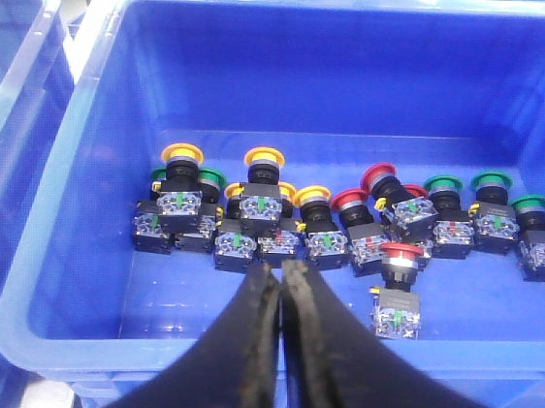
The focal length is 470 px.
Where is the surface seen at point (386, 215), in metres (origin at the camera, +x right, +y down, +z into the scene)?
(0.103, 0.010, 0.430)

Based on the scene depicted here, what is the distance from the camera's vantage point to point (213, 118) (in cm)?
52.2

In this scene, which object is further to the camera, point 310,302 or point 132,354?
point 132,354

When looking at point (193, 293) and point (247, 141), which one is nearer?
point (193, 293)

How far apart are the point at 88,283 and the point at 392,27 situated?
13.18 inches

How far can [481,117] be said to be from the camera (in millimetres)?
525

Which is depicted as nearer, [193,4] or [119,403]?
[119,403]

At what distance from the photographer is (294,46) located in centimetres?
44.8

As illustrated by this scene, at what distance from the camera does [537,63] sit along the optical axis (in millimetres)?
463

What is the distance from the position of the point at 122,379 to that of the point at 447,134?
444 millimetres

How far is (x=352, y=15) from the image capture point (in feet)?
1.384

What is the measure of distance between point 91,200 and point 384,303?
236 mm

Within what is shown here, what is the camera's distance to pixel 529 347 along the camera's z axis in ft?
0.787

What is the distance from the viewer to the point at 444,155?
535mm

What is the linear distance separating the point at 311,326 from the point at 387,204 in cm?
35.2

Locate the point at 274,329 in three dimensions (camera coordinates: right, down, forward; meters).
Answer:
(0.001, 0.028, 0.108)

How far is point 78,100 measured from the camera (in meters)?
0.328

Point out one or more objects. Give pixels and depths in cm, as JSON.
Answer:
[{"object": "blue bin", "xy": [77, 199], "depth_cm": 30.3}]
